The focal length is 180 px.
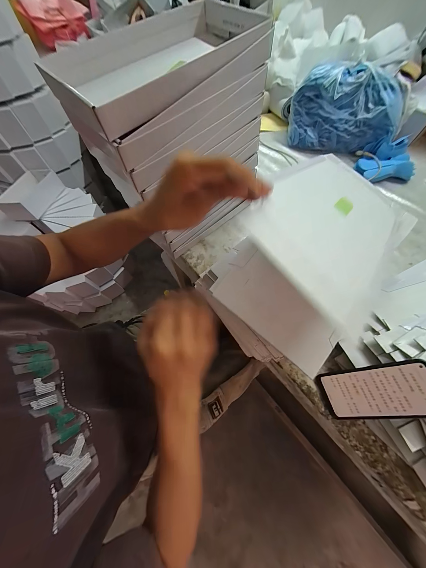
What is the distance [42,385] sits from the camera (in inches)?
7.75

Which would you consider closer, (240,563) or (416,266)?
(416,266)

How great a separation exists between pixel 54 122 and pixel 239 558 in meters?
2.173

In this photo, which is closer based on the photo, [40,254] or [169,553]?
[169,553]

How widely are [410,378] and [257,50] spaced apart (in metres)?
0.542

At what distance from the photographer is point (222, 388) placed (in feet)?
1.579

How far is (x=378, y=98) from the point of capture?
1.791 ft

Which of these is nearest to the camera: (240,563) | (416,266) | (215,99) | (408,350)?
(215,99)

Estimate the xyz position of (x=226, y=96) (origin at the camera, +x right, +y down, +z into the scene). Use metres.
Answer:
(0.021, -0.290, 0.285)

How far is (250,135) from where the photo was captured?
38.3 cm

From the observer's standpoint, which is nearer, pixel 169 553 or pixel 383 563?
pixel 169 553

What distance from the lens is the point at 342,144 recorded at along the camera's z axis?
2.133 feet

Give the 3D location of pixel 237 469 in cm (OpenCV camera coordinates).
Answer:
(11.3, 83.9, 83.5)

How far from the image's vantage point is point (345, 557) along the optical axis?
0.708 meters

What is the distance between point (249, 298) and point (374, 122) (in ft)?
2.392

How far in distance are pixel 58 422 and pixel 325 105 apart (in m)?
0.951

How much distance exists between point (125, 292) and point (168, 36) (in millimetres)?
1115

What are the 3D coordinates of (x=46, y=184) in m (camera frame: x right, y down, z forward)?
(-0.927, -0.553, 1.024)

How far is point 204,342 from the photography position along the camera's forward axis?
0.215m

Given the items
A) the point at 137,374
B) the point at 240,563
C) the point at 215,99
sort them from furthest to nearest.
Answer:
the point at 240,563, the point at 137,374, the point at 215,99

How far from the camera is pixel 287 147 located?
2.228 feet

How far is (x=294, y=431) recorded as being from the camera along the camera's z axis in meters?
0.822

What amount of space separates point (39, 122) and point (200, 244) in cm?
118.7
